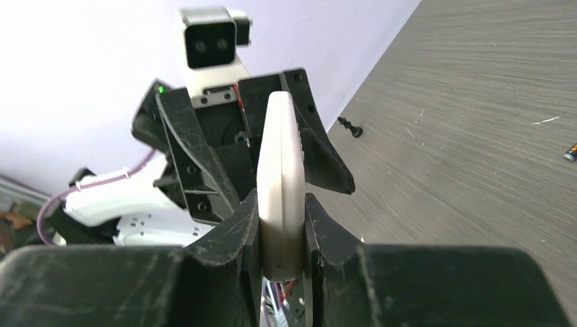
camera to the surface at (442, 211) distance pls
Reply in plain English.

I'd estimate 39.8 centimeters.

Check the photo: how much farther is the surface at (465, 90) than the surface at (497, 236)? Reply in plain English.

The surface at (465, 90) is farther by 13.6 centimeters.

i need the depth for the surface at (56, 113)
Reply in plain English.

About 65.9 centimeters.

How far from the camera would you say the surface at (258, 139) is? Reply in plain English.

The camera is 24.6 centimeters from the surface at (258, 139).

